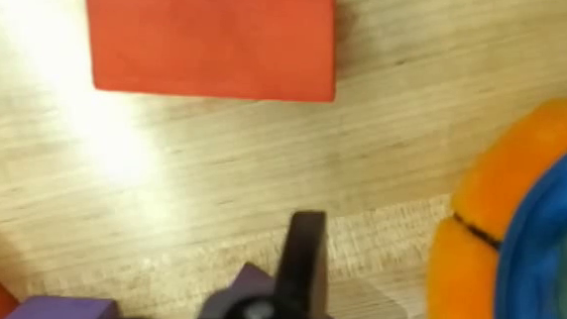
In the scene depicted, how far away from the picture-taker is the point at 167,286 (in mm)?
309

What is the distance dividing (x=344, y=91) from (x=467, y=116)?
4.6 centimetres

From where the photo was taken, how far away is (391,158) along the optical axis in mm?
272

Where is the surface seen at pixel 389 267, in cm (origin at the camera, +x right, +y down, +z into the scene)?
(4.2, 4.3, 28.5)

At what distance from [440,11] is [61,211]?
0.558 feet

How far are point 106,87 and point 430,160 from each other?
0.116 m

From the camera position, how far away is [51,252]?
1.034ft

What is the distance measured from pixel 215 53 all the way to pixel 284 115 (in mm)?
47

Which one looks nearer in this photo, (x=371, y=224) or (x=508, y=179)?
(x=508, y=179)

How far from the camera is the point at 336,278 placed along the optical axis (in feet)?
0.957

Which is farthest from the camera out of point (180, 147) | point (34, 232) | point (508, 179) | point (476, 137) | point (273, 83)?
point (34, 232)

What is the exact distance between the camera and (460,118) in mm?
261

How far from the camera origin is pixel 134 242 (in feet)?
1.003

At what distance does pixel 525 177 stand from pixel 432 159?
6.0 cm

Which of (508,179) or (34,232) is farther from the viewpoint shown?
(34,232)

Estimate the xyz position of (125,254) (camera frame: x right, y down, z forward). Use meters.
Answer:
(-0.063, 0.038, 0.308)

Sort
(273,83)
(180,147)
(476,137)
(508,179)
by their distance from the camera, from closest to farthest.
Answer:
(508,179), (273,83), (476,137), (180,147)

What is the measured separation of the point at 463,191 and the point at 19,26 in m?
0.175

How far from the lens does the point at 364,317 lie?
294 mm

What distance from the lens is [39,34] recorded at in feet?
0.941

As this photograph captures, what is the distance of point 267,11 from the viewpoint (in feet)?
0.754

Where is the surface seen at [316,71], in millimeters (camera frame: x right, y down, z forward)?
(11, -28, 232)
